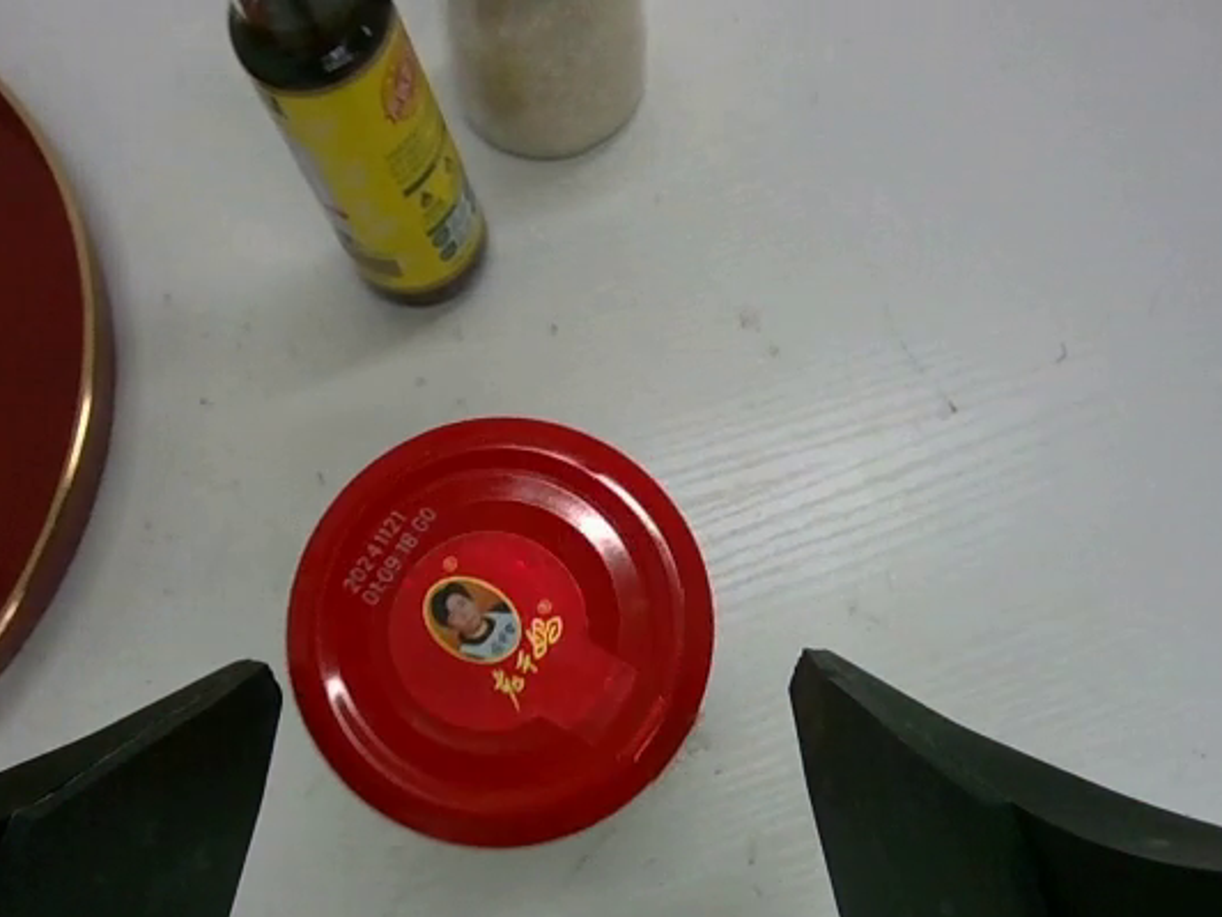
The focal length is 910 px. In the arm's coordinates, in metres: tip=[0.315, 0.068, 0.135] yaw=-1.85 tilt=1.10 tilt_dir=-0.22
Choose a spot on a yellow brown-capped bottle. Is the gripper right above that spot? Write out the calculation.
Yellow brown-capped bottle: pixel (375, 148)
Going straight down, the gripper lands at: (532, 676)
Error right in the image ≈ -0.043 m
Error up in the image ≈ 0.130 m
Image right, in the arm's axes = (cos(yaw), sin(yaw)) = (cos(-1.85), sin(-1.85)) = (-0.276, -0.961)
Image up, in the arm's axes = (-sin(yaw), cos(yaw)) = (0.961, -0.276)
Move = error right × image right + error up × image up = -0.043 × (-0.276, -0.961) + 0.130 × (0.961, -0.276) = (0.137, 0.005) m
New position = tip + move = (0.315, 0.068) + (0.137, 0.005) = (0.452, 0.073) m
Length of the move = √(0.137² + 0.005²) = 0.137 m
Lined up (within 0.02 m)? 0.137 ≥ 0.02, so no
